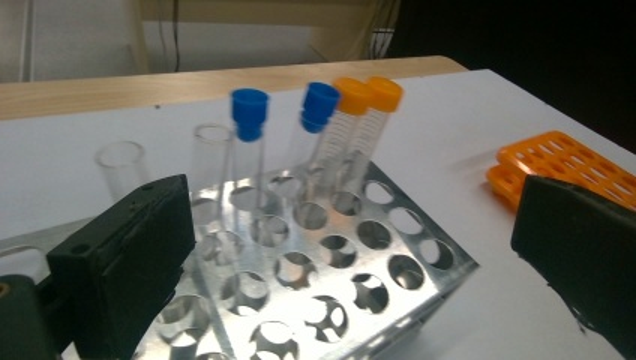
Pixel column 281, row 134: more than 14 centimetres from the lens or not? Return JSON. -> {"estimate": true}
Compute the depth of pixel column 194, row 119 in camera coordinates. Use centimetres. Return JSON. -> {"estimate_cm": 32.4}
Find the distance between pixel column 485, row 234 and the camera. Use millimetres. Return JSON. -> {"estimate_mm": 292}
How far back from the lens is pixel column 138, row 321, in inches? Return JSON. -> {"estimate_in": 2.5}
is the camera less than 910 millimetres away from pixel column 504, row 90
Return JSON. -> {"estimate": true}
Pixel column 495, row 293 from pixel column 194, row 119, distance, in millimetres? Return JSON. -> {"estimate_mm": 308}
